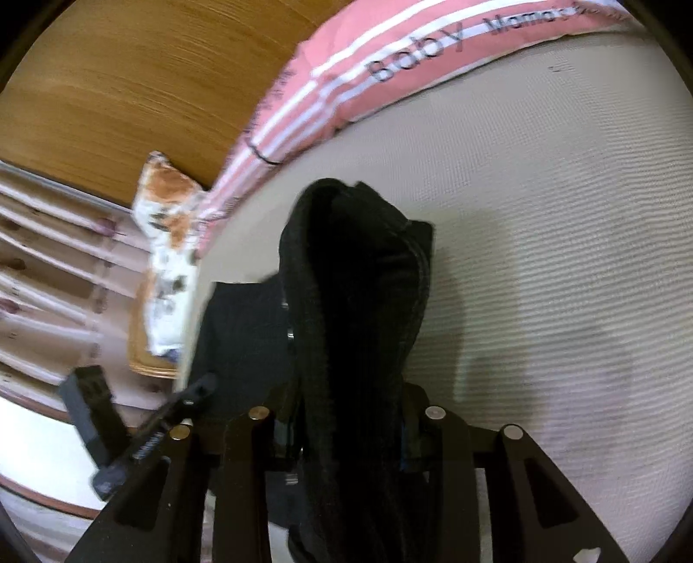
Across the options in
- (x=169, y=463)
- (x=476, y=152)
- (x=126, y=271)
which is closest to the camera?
(x=169, y=463)

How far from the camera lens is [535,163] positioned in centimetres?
11.1

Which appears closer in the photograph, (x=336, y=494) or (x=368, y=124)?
(x=336, y=494)

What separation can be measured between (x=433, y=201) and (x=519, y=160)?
6.4 cm

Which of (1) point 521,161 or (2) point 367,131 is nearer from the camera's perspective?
(1) point 521,161

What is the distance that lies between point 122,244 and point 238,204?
787 mm

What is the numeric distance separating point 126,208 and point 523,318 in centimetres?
127.1

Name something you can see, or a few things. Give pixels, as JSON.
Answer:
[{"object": "jeans", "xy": [359, 303]}]

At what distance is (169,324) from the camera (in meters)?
0.65

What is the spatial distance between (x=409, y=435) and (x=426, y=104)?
0.794 ft

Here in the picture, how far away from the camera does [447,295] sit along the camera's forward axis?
0.14 m

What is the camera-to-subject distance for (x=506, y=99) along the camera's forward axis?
127 mm

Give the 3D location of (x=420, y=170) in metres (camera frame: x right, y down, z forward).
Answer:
(0.054, -0.088, 0.171)

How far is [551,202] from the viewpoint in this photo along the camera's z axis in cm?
10.3

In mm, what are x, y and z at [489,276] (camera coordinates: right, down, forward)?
(74, -9, 122)

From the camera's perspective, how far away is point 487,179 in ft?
0.44

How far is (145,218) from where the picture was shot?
2.232ft

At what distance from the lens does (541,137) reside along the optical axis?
0.11m
